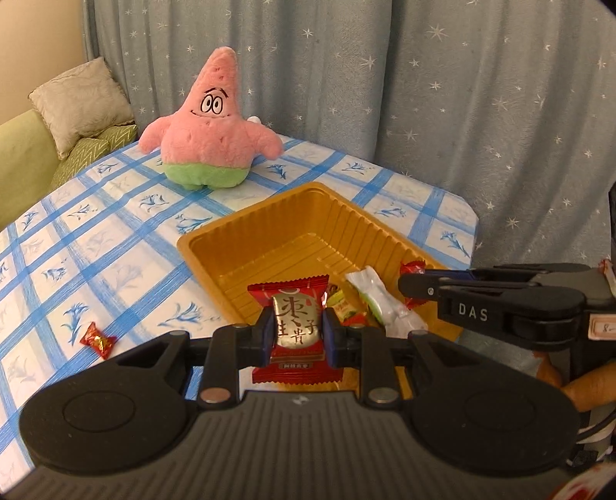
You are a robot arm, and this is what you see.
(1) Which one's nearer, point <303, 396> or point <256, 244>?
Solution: For point <303, 396> versus point <256, 244>, closer to the camera is point <303, 396>.
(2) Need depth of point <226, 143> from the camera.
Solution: The photo places point <226, 143> at a depth of 16.7 inches.
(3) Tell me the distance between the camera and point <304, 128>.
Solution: The scene depth at point <304, 128> is 30.3 inches.
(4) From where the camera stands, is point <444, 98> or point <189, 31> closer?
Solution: Of point <444, 98> and point <189, 31>, the shallower in depth is point <444, 98>.
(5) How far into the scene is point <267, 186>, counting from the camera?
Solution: The camera sees point <267, 186> at a depth of 20.4 inches.
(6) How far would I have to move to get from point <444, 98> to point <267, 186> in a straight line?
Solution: The estimated distance from point <267, 186> to point <444, 98> is 16.8 inches.
